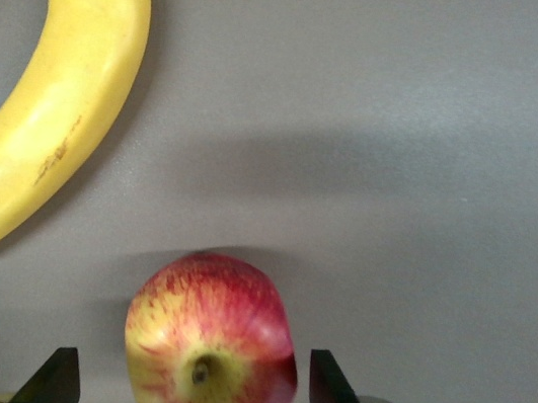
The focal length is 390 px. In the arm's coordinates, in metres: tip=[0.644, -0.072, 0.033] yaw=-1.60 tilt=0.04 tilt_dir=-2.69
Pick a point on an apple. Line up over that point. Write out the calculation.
Apple: at (211, 351)
Spot straight below the gripper: (194, 371)
Error right in the image ≈ 0.008 m
Error up in the image ≈ 0.019 m
Image right, in the arm's axes = (cos(yaw), sin(yaw)) = (cos(-1.60), sin(-1.60)) = (-0.029, -1.000)
Image up, in the arm's axes = (-sin(yaw), cos(yaw)) = (1.000, -0.029)
Move = error right × image right + error up × image up = 0.008 × (-0.029, -1.000) + 0.019 × (1.000, -0.029) = (0.019, -0.009) m
Goal = tip + move = (0.644, -0.072) + (0.019, -0.009) = (0.663, -0.081) m
Length of the move = √(0.019² + (-0.009)²) = 0.021 m
Lined up before the move (within 0.02 m)? 0.021 ≥ 0.02, so no
